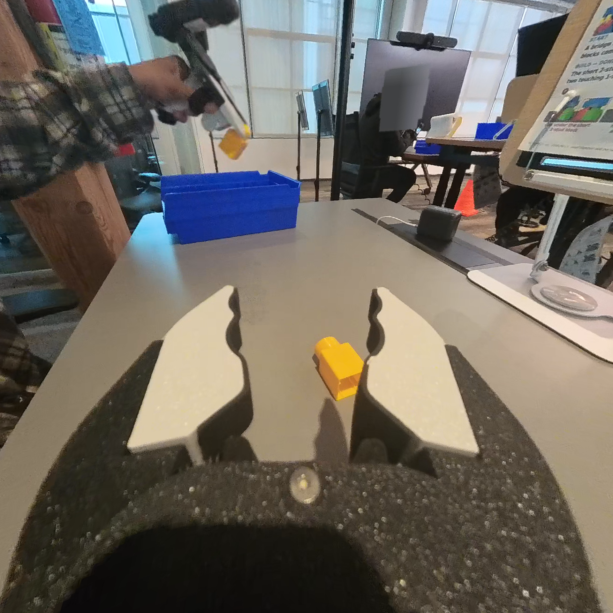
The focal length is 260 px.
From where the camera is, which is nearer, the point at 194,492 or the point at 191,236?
the point at 194,492

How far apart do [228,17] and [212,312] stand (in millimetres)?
507

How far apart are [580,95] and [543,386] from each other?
0.35 m

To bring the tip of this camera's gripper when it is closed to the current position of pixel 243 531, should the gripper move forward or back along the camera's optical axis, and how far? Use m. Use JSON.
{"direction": "back", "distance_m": 0.100}

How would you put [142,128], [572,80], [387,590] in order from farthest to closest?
1. [142,128]
2. [572,80]
3. [387,590]

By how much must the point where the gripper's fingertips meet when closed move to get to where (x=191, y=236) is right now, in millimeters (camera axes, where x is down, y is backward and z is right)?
(-136, -391, -239)

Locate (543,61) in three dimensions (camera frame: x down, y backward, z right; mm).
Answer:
(-1338, -1405, 1293)

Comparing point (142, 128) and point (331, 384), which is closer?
point (331, 384)

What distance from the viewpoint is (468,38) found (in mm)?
4561

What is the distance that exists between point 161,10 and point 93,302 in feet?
1.39

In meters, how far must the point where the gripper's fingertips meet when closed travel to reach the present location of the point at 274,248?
0.41

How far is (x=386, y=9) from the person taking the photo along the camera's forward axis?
4022mm

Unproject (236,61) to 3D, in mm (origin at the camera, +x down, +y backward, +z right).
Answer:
(-3723, -3902, -1059)

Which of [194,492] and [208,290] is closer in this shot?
[194,492]

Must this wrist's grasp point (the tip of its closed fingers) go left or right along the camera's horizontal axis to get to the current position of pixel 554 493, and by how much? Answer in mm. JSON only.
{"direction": "right", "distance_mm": 50}

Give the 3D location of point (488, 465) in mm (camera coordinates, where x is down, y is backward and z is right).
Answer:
(35, -57, 40)

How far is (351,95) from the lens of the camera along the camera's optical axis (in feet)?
14.80

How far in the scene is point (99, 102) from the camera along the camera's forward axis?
370mm

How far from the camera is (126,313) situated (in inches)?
13.63

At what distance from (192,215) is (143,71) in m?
0.21

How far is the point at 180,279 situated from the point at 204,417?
40.5 cm

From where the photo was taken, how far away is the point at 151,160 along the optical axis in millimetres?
2937

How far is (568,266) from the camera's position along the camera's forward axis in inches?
52.50

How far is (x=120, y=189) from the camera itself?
7.164ft

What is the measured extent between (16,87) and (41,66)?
1.200ft

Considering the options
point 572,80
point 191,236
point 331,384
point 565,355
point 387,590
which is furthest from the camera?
point 191,236

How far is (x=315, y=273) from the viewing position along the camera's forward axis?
445mm
